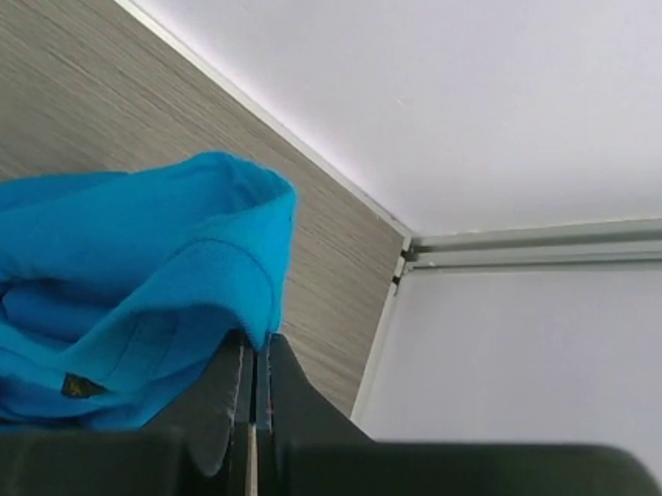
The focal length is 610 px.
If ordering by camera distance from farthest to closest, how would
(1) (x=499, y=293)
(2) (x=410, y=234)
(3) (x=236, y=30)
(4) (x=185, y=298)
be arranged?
(2) (x=410, y=234)
(1) (x=499, y=293)
(3) (x=236, y=30)
(4) (x=185, y=298)

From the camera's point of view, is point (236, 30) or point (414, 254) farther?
point (414, 254)

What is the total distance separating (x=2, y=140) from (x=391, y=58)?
253 millimetres

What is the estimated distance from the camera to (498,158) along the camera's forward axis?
1.589 feet

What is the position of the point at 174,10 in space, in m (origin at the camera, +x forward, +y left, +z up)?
(0.423, 0.111, 0.168)

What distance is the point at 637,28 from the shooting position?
0.34 metres

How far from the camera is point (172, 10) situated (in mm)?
423

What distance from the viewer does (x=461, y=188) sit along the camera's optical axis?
0.54 m

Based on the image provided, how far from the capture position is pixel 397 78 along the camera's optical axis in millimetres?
430

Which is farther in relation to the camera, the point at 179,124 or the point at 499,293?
the point at 499,293

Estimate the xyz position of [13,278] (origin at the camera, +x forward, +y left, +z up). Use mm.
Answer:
(282, 156, -15)

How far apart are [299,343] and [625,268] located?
27.2 centimetres

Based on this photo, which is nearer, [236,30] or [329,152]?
[236,30]

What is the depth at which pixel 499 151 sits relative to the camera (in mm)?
476

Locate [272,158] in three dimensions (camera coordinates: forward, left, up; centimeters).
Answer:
(49.4, 4.9, 7.2)

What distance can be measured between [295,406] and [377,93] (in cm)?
38.5

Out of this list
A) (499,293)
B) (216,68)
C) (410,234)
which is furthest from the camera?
(410,234)

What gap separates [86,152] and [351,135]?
21.7 cm

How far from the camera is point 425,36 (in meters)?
0.39

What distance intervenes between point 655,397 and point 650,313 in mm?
66

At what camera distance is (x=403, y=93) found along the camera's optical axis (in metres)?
0.44

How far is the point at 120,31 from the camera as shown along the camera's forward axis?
0.40 metres

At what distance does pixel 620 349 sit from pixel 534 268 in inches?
4.30
